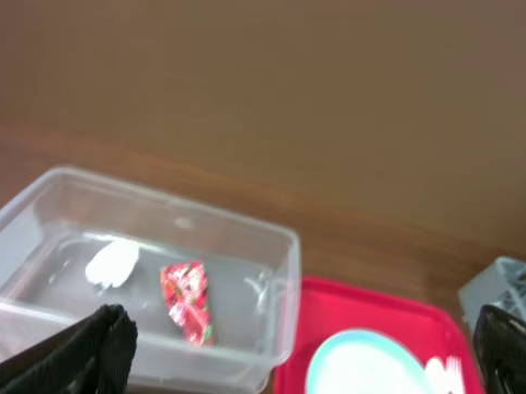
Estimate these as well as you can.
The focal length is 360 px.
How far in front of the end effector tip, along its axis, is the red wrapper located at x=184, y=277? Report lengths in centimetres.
approx. 30.6 centimetres
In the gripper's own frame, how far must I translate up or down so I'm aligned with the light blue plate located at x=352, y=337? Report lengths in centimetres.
31.4 centimetres down
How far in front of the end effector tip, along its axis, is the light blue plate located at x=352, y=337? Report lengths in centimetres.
approx. 28.2 centimetres
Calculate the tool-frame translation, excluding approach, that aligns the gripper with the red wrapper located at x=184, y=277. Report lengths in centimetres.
16.1 centimetres to the left, 23.0 centimetres down
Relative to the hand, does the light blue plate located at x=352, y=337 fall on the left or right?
right
